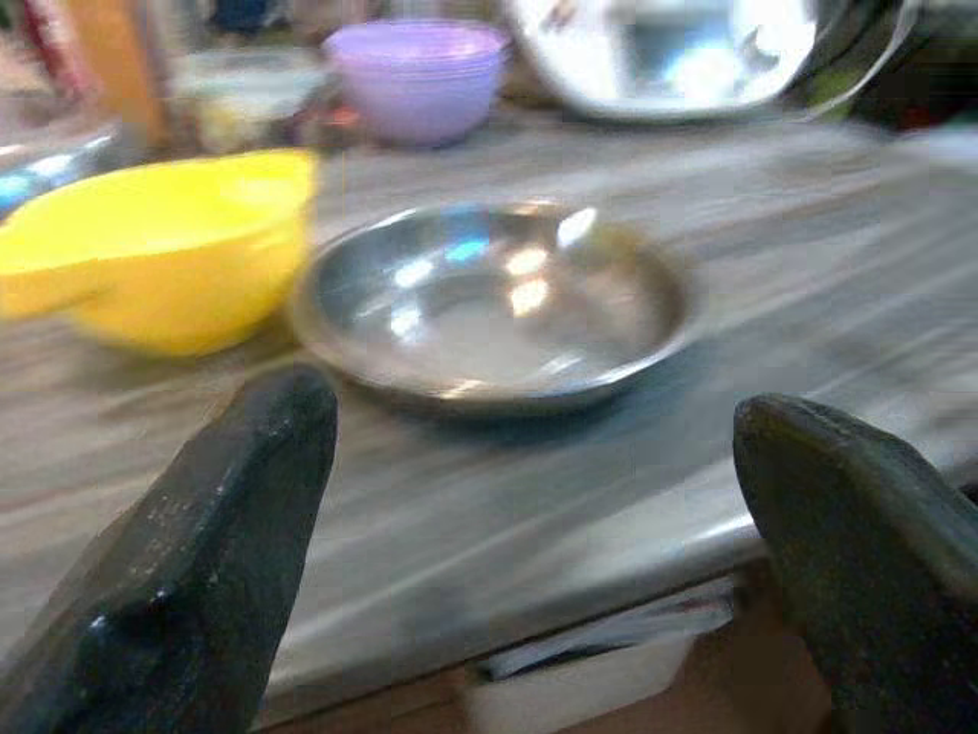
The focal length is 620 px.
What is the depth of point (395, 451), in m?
0.21
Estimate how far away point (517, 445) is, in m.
0.21
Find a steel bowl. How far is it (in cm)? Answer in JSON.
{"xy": [489, 308], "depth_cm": 27.8}
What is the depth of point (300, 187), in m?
0.27
